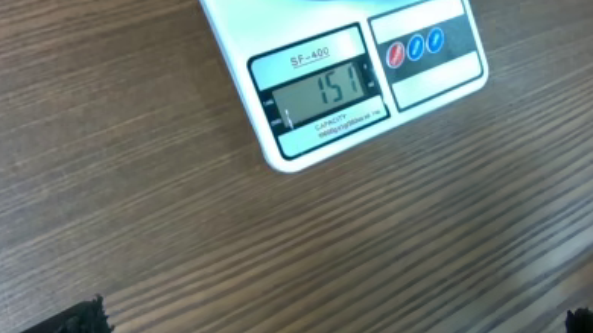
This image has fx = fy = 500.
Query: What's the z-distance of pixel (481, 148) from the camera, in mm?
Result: Depth: 306mm.
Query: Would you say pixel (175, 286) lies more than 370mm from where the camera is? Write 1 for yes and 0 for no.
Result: 0
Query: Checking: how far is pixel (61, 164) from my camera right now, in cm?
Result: Estimated at 24.2cm.
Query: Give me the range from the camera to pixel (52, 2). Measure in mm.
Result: 246mm, roughly.
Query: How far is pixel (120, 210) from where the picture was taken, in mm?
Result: Looks like 247mm.
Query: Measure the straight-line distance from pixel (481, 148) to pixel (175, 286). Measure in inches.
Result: About 7.8in apart.
